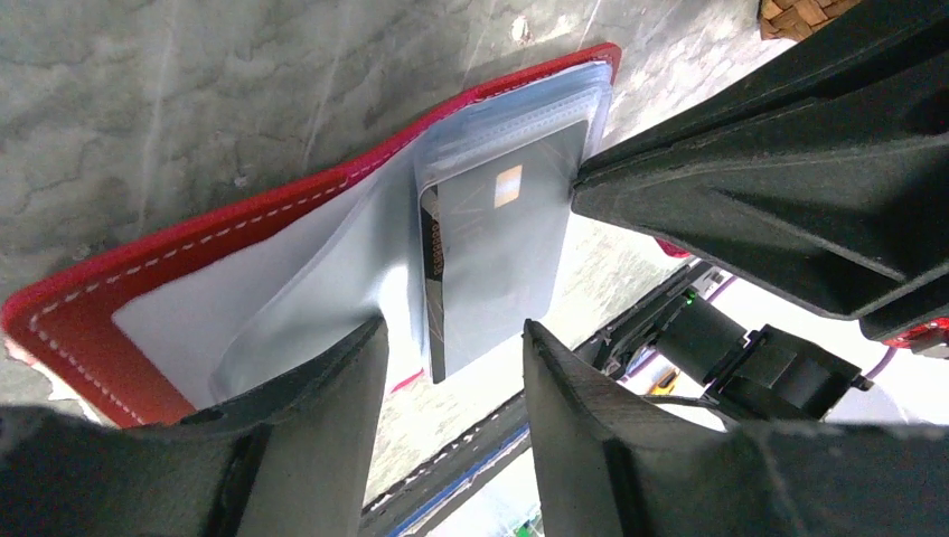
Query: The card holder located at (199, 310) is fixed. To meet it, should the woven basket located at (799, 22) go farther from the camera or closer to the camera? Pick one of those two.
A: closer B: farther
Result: A
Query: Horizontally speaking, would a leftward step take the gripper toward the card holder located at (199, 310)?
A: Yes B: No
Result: A
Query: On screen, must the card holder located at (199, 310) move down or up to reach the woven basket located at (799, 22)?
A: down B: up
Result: B
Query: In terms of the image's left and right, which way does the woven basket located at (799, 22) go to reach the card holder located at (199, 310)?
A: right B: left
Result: B
